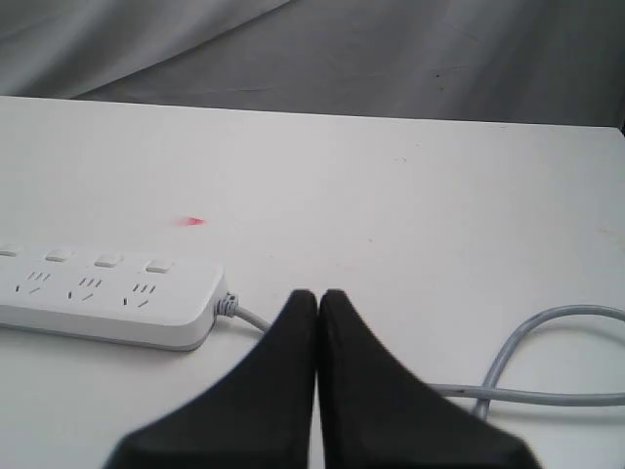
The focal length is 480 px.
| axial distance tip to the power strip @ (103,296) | 20.2 cm |
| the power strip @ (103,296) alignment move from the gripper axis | left: 14.7 cm and down: 10.1 cm |
